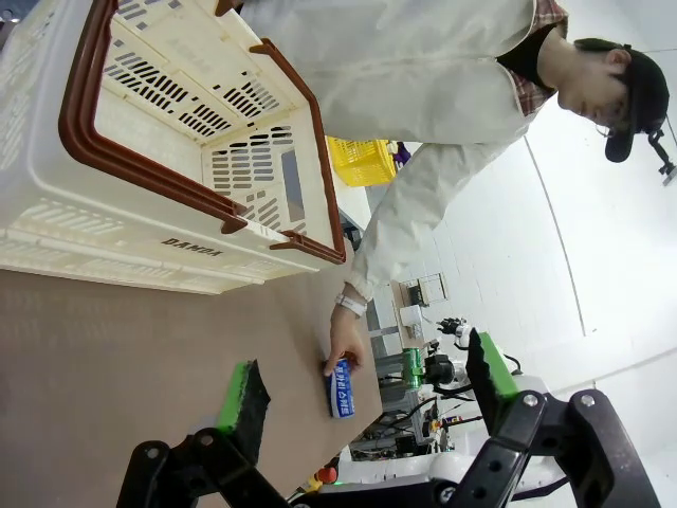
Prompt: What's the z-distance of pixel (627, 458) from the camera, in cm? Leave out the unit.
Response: 6.9

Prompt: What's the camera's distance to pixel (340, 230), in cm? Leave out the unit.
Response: 48.5

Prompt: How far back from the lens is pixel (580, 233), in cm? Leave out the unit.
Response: 412.5

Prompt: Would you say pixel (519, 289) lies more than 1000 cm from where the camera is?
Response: No.

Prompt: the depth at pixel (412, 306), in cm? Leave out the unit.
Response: 284.2

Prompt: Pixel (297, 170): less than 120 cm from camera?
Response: Yes.

